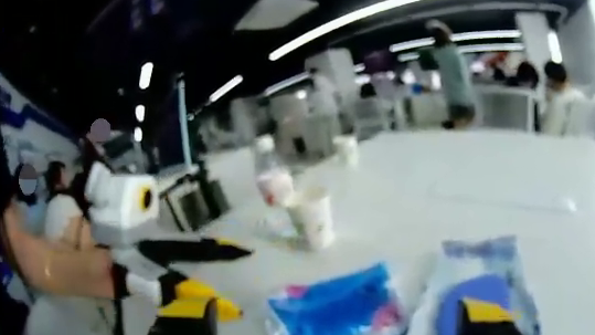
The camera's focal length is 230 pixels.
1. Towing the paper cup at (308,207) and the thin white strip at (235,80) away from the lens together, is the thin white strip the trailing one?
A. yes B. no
B.
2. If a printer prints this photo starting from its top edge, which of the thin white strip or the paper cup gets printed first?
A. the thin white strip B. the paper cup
A.
